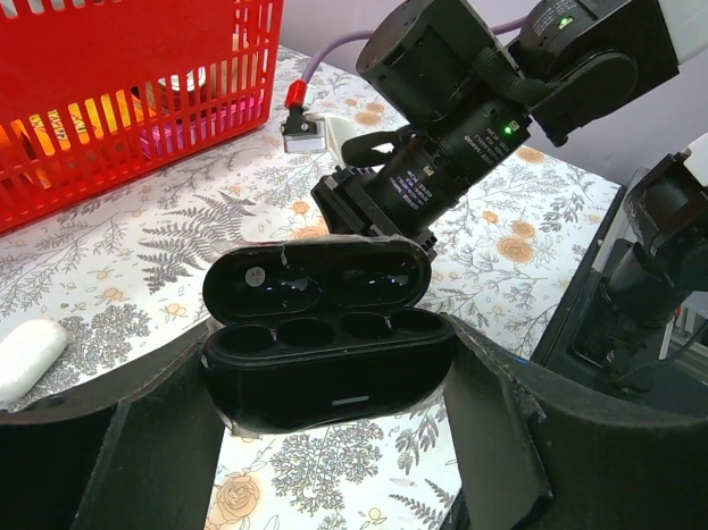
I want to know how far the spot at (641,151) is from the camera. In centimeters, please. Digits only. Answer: 62.9
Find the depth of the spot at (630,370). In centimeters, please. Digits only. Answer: 38.9
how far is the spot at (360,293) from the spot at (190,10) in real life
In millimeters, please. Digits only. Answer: 415
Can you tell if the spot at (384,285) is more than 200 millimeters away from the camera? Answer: no
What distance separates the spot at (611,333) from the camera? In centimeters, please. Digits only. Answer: 41.6
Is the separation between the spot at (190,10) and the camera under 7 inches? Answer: no
